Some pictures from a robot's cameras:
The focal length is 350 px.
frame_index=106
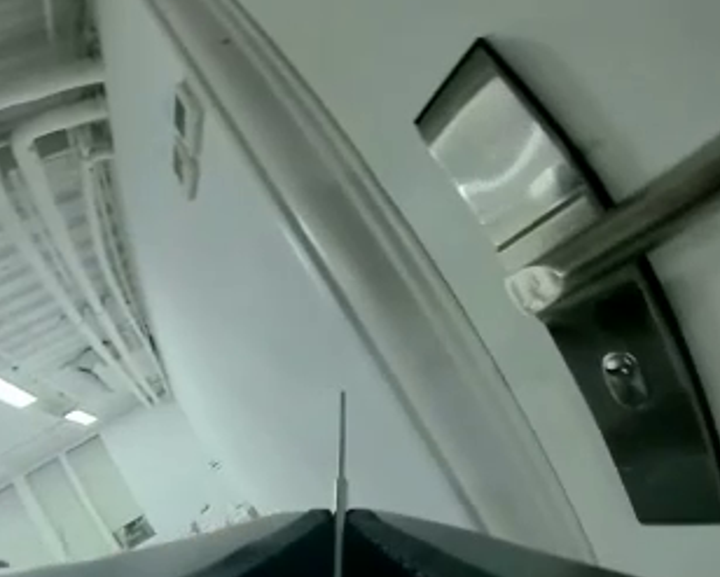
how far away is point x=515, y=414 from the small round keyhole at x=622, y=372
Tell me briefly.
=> They're about 100 millimetres apart.
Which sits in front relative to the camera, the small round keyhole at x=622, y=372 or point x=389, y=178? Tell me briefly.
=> The nearer one is the small round keyhole at x=622, y=372.
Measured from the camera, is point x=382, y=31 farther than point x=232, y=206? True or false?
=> False
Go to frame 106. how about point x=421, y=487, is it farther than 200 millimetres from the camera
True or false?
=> True
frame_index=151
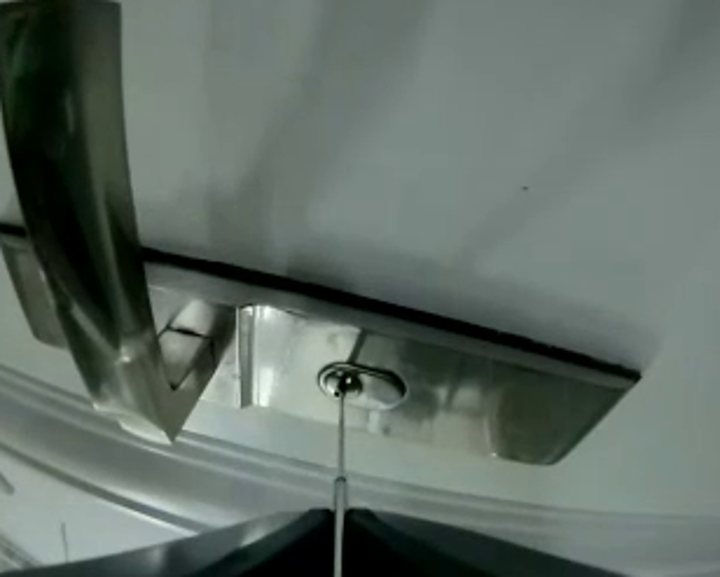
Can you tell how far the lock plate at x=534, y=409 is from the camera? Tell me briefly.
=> 154 millimetres or so.
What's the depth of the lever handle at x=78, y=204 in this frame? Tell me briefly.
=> 63 millimetres, roughly.
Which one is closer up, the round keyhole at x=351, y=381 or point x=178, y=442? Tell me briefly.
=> Should be the round keyhole at x=351, y=381.
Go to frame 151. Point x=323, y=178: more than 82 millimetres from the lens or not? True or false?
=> True
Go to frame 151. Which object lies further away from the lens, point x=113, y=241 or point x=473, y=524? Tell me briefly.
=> Probably point x=473, y=524.
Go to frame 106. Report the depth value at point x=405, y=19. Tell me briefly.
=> Roughly 212 millimetres.
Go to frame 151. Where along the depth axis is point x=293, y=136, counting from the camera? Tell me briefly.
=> It's 116 millimetres away.
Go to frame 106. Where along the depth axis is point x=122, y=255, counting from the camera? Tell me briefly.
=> Approximately 2020 millimetres.
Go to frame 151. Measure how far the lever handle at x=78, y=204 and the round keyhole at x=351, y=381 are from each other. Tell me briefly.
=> Just about 122 millimetres.
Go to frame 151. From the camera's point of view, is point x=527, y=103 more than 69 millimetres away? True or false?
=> True
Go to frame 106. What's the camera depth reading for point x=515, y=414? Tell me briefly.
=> It's 259 millimetres away.
